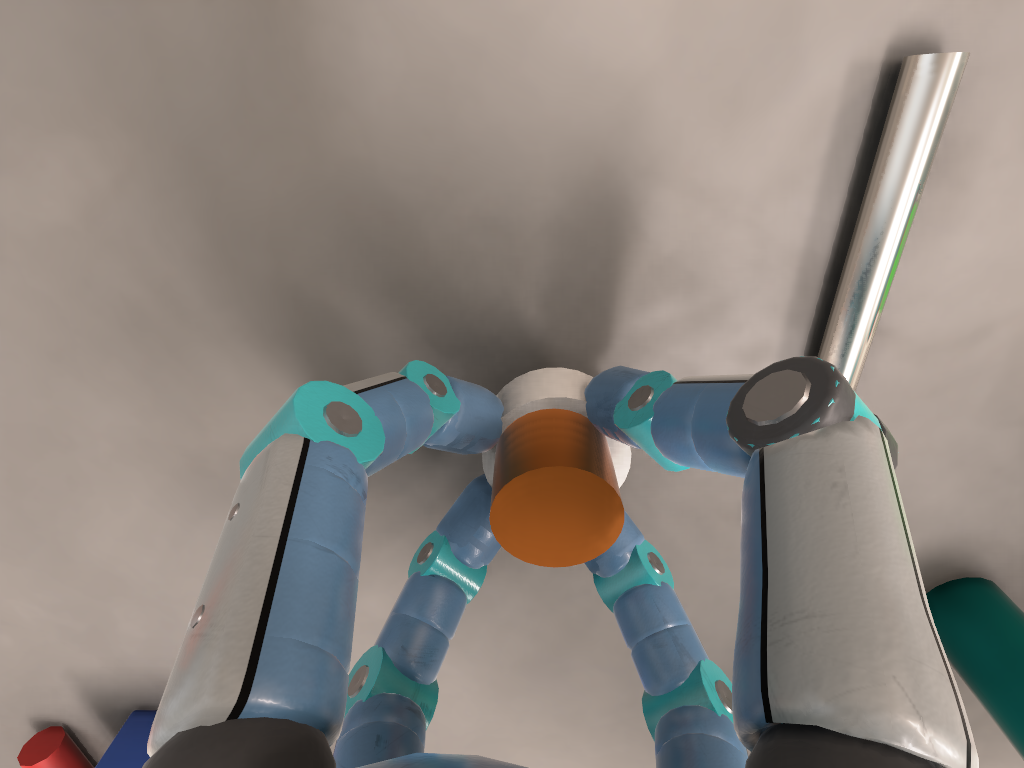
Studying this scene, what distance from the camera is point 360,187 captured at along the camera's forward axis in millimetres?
113

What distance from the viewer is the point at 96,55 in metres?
0.10

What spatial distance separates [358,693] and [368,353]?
7.6cm

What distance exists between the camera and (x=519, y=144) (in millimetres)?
108

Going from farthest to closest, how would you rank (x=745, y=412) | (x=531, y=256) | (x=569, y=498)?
(x=531, y=256)
(x=569, y=498)
(x=745, y=412)

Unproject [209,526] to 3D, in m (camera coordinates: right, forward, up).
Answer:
(-0.097, 0.163, -0.046)

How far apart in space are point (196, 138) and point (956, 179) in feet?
0.53

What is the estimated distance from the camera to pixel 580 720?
8.18 inches

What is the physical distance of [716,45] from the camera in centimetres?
9.8

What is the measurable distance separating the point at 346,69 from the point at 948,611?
0.734 ft

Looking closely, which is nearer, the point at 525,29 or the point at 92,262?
the point at 525,29

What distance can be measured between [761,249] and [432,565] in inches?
4.08

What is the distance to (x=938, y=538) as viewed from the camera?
0.15m

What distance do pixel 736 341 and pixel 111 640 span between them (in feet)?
0.80

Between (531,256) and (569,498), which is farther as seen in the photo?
(531,256)

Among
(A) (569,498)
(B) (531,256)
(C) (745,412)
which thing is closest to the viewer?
(C) (745,412)

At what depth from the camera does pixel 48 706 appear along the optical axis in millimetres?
216

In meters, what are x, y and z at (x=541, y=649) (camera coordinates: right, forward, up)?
(0.011, 0.187, -0.098)

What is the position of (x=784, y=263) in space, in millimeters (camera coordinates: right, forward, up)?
(63, 118, 28)

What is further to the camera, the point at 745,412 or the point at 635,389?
the point at 635,389

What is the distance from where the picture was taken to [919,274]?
11.8cm

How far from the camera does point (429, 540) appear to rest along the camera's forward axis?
12.3cm

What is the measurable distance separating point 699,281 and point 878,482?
0.08 metres
